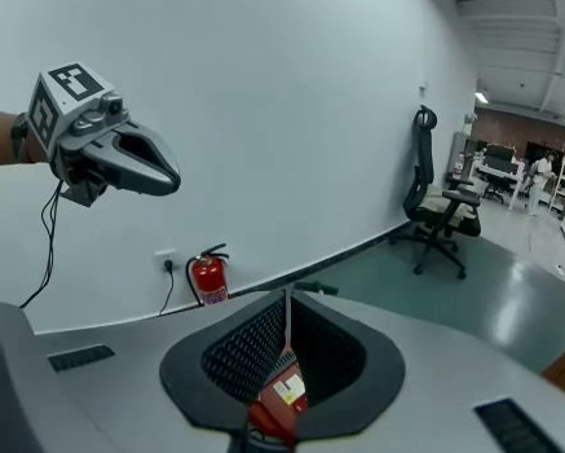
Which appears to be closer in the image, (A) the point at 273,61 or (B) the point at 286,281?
(A) the point at 273,61

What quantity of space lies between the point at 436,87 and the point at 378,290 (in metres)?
1.690

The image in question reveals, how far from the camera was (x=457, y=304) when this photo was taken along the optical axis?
1.008m

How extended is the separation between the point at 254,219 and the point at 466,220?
132.5 centimetres

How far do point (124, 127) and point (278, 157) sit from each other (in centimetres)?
68.1

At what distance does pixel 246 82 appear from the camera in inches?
23.37

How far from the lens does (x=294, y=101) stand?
0.712 m

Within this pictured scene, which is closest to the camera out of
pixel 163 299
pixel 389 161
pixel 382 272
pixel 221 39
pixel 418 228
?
pixel 221 39

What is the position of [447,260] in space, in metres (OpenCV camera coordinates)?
(1.401, 0.339, 1.385)

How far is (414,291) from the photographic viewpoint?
45.42 inches

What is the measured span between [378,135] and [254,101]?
80.2 cm

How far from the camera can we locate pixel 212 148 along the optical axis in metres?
0.665

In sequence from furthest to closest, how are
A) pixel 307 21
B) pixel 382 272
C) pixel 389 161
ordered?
pixel 382 272
pixel 389 161
pixel 307 21

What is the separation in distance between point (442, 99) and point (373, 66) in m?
1.097

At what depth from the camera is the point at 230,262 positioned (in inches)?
37.79

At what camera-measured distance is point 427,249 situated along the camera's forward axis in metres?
1.347

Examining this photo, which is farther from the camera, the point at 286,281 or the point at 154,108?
the point at 286,281

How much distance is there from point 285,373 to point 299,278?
84.7 centimetres

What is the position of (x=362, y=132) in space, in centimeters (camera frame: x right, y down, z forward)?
(45.2, -51.5, 96.4)

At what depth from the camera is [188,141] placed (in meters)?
0.614

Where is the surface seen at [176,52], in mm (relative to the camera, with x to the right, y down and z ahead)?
(-354, -548, 441)

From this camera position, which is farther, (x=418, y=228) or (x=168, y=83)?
(x=418, y=228)

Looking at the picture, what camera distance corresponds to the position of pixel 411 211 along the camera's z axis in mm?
1251
